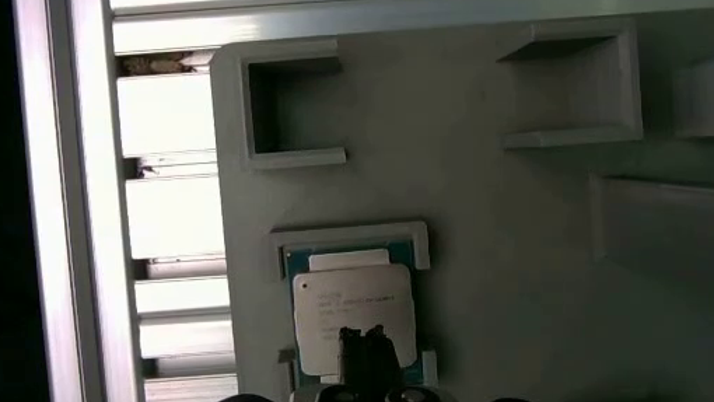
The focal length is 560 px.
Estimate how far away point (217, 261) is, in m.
0.219
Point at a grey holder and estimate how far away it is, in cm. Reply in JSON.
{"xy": [577, 81], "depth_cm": 20.3}
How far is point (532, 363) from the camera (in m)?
0.215
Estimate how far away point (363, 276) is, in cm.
19.8
